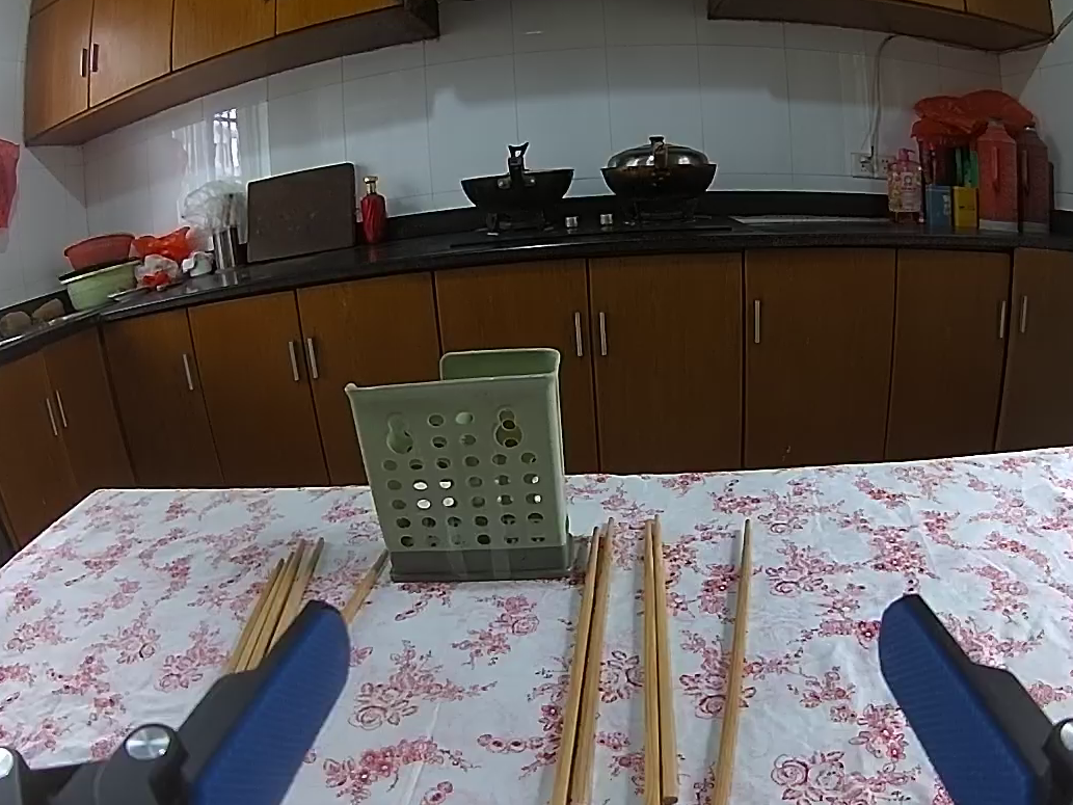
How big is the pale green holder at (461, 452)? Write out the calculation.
Real span ~ 15.4 cm
Edge pixels: (451, 352), (467, 579)
Span in the image = sqrt((467 - 451)**2 + (579 - 352)**2) = 228 px
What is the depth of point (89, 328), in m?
1.406
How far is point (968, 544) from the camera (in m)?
0.416
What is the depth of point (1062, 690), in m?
0.265
